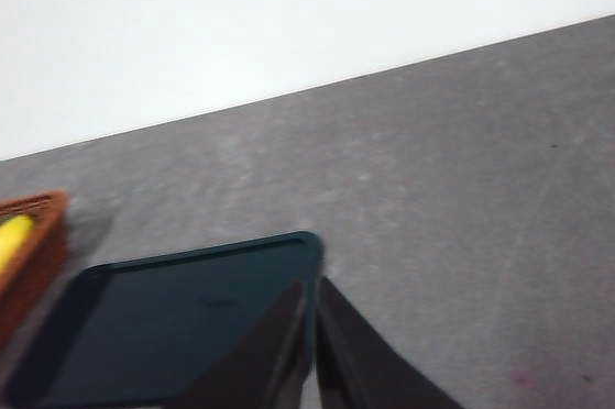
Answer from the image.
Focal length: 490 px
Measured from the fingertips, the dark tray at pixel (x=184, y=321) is 33 centimetres away.
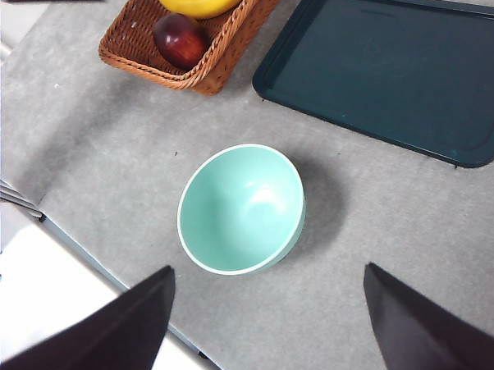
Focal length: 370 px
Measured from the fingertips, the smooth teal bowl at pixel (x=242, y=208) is 26 centimetres away.
